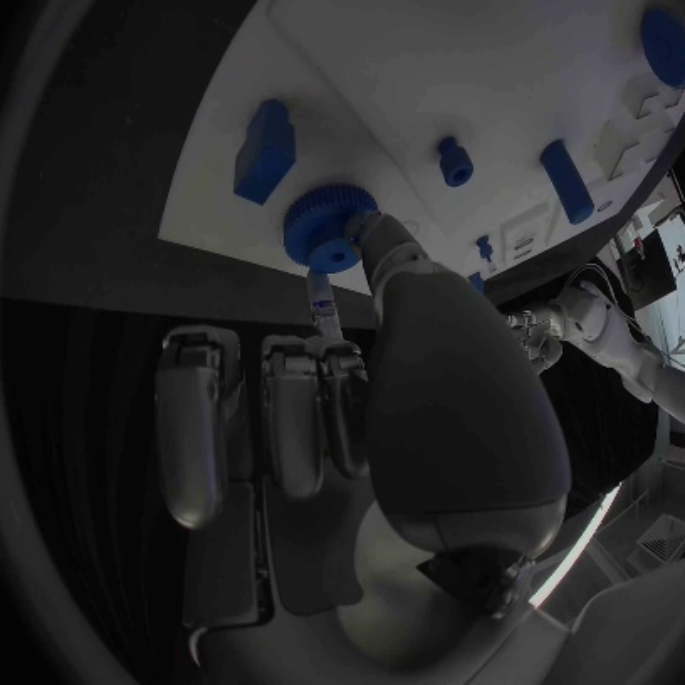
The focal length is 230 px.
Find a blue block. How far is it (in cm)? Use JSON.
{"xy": [266, 153], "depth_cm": 5.6}
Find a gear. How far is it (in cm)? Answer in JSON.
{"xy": [316, 220], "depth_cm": 11.5}
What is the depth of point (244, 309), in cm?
21.2
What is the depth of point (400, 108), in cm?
6.8
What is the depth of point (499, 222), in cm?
19.4
